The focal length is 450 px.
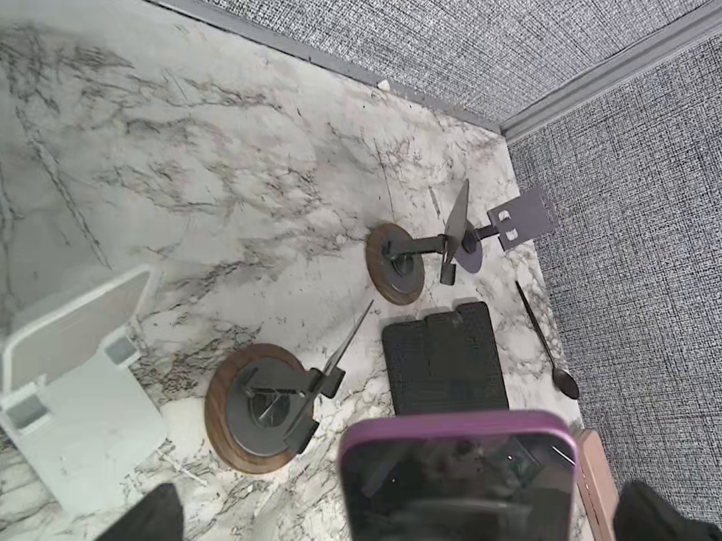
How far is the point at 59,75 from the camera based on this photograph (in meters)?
0.335

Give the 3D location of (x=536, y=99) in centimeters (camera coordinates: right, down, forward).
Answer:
(34.5, -31.2, 82.7)

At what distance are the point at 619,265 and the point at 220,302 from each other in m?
0.700

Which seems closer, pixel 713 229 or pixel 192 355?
pixel 192 355

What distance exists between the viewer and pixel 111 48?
36.5 centimetres

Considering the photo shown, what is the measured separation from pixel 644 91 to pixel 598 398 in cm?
52.3

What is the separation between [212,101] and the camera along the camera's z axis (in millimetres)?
415

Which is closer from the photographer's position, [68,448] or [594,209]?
[68,448]

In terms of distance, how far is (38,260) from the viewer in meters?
0.300

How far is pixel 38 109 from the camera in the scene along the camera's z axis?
32.1 centimetres

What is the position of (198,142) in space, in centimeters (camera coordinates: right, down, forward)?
(-13.8, -10.4, 39.6)

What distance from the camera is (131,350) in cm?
28.7

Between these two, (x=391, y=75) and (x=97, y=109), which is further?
(x=391, y=75)

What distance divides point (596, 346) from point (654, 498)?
32.26 inches

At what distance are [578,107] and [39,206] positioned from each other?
835 millimetres

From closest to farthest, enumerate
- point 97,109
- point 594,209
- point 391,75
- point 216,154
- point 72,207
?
point 72,207
point 97,109
point 216,154
point 391,75
point 594,209

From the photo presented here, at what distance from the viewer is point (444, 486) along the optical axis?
13.1 centimetres

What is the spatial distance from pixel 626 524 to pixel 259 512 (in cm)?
31.9

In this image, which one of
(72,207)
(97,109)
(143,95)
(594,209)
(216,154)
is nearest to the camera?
(72,207)

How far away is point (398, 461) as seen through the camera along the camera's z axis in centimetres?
13.0

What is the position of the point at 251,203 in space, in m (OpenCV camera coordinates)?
(-0.097, -0.058, 0.417)

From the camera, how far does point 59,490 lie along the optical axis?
27.4 centimetres

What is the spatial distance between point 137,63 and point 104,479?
11.50 inches
